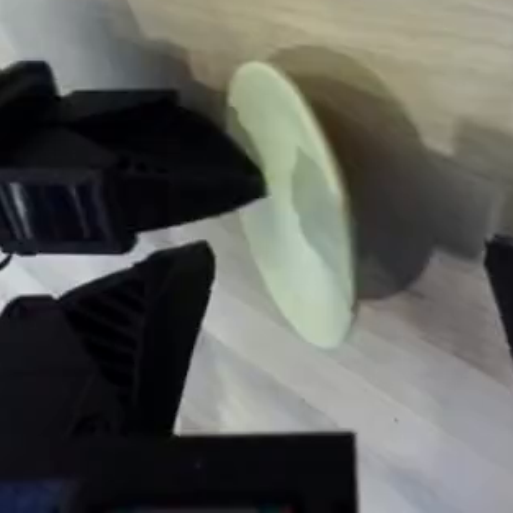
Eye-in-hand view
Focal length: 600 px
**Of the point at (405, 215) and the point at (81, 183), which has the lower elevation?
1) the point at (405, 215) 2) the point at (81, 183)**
1

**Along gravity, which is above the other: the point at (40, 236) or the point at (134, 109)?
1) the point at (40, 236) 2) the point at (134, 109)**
1

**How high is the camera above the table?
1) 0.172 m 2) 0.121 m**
1

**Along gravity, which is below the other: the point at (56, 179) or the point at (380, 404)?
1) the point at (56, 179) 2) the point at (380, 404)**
2

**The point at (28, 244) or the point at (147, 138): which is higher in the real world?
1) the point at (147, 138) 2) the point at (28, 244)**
2

